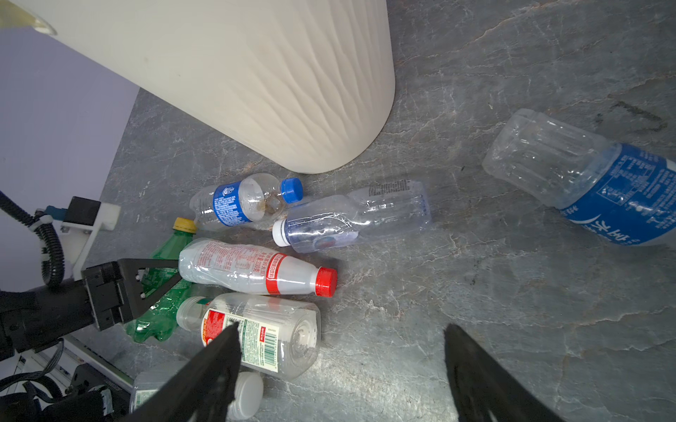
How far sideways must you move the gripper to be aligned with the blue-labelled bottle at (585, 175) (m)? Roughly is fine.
right by 0.19 meters
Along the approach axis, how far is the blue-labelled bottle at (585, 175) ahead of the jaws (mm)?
approx. 106 millimeters
